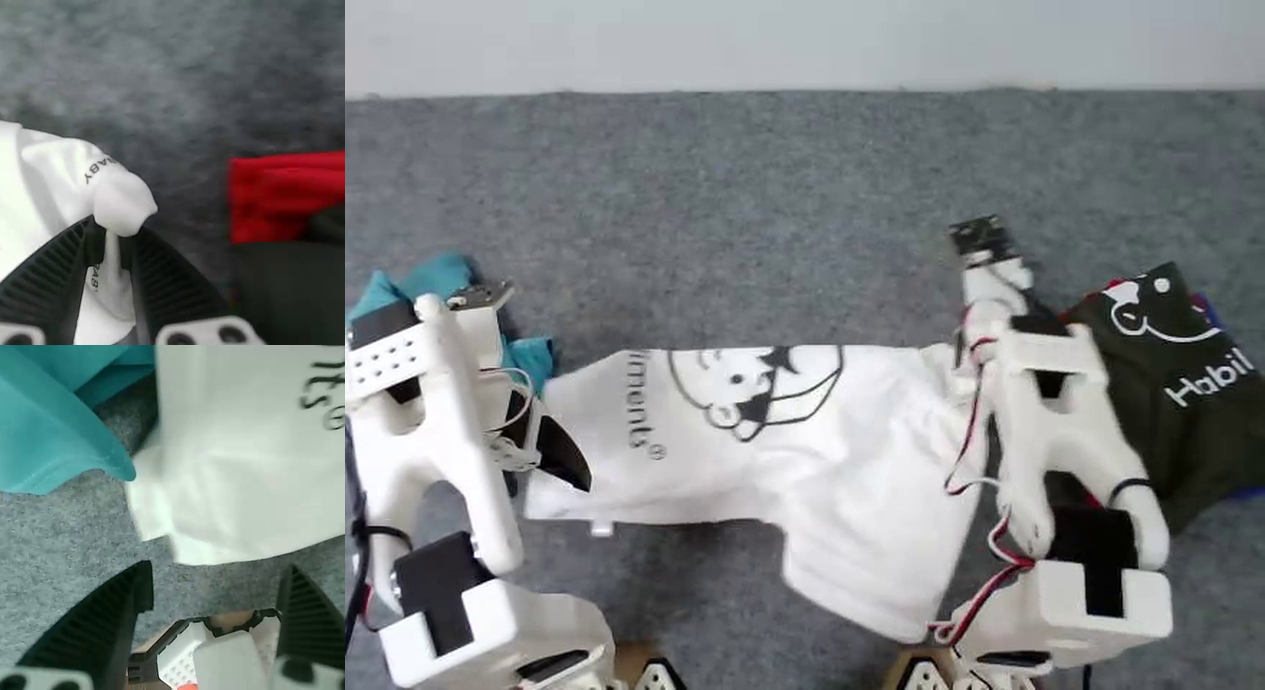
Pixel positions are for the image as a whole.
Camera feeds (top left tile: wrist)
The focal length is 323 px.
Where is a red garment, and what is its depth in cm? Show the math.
Location: (284, 190)
Edges: (289, 155), (298, 235)
Span in the image = √((298 - 289)² + (235 - 155)²) = 81 px
True span ≈ 2.8 cm
Distance = focal length · true span / span in the image = 323 · 2.8 / 81 = 11.2 cm
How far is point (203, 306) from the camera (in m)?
0.085
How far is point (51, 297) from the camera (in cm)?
8.7
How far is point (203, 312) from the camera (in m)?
0.083
